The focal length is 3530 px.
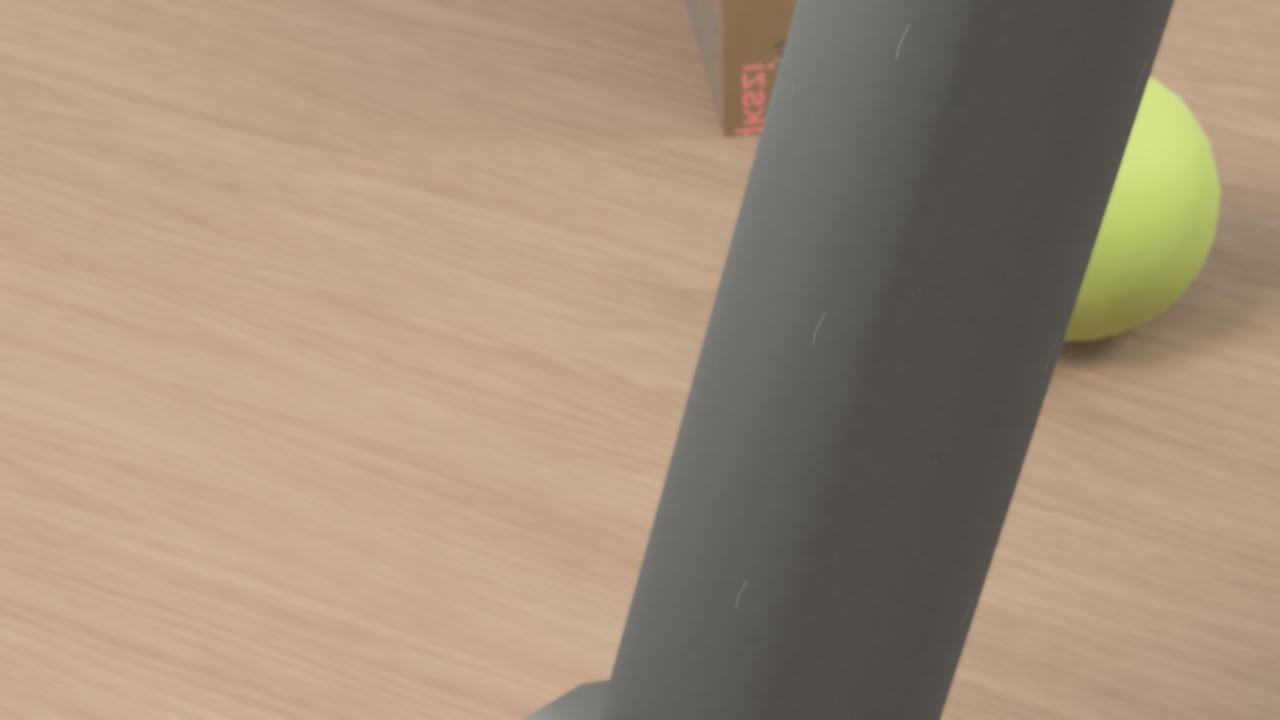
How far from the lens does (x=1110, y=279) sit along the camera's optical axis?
98.0 cm

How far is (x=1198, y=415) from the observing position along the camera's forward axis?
0.996 metres

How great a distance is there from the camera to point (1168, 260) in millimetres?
985

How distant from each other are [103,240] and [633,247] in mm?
162

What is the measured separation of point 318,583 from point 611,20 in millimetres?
284

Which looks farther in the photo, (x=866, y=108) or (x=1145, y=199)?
(x=1145, y=199)

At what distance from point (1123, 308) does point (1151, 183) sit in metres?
0.038

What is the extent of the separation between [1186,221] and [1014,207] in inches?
17.04

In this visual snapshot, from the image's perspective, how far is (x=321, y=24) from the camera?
116.5 centimetres

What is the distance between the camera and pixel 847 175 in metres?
0.564

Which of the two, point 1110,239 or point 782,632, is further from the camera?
point 1110,239

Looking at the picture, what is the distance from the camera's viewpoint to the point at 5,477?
98.8cm

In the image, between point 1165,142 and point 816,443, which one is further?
point 1165,142

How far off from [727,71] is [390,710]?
271 millimetres

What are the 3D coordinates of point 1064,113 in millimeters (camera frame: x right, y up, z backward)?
(67, 39, -557)

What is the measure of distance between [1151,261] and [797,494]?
41.5 cm

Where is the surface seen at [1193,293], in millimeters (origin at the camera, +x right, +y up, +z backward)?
(163, 20, -1040)

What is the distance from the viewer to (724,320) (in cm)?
59.4

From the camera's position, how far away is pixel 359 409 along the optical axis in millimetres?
1008

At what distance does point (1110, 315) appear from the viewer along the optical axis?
99.1cm

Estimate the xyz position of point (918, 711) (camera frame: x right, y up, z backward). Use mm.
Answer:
(48, -61, -611)
